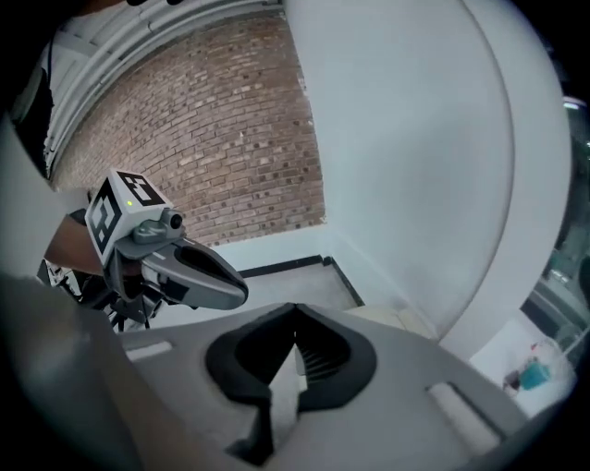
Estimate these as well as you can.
<question>Estimate depth: the spot at pixel (408, 212).</question>
<answer>around 339 mm</answer>
<question>What's the camera depth reading for the spot at pixel (406, 235)?</question>
<answer>around 365 mm</answer>
<question>What's the distance between the spot at pixel (347, 167) and the spot at pixel (241, 151)?</question>
<answer>around 751 mm</answer>
<question>What distance is there between the spot at pixel (373, 271) and the spot at pixel (215, 194)?</question>
<answer>around 1168 mm</answer>
<question>I'd like the distance from the camera to the spot at pixel (215, 194).</question>
<answer>around 976 mm</answer>
<question>Which is the far one, the spot at pixel (281, 235) or the spot at pixel (373, 271)?</question>
<answer>the spot at pixel (281, 235)</answer>
<question>How far away does the spot at pixel (241, 151) sit from the point where this was shot?</question>
<answer>around 889 mm</answer>
<question>Length of the straight line joining the spot at pixel (406, 235) and the spot at pixel (408, 212)?</question>
<answer>around 75 mm</answer>
